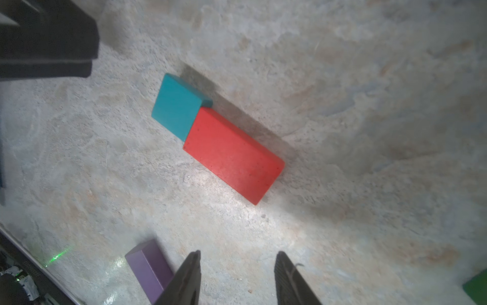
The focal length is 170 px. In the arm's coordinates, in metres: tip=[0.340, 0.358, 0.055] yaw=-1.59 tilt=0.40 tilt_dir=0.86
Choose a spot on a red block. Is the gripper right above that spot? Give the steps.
Red block: pixel (233, 155)
Where the gripper would land: (253, 220)
Offset right in the picture ~ -0.010 m
Offset up in the picture ~ 0.050 m
Picture right, in the arm's axes = (cos(yaw), sin(yaw)) = (cos(-1.59), sin(-1.59)) = (-0.019, -1.000)
Picture up, in the arm's axes = (-sin(yaw), cos(yaw)) = (1.000, -0.019)
Move = offset right * picture right + offset up * picture up = -0.010 * (-0.019, -1.000) + 0.050 * (1.000, -0.019) = (0.050, 0.009) m
Goal = tip + move = (0.340, 0.358) + (0.050, 0.009) = (0.390, 0.367) m
Distance to move = sqrt(0.050**2 + 0.009**2) = 0.051 m
Lined up (within 0.02 m)? 0.051 >= 0.02, so no
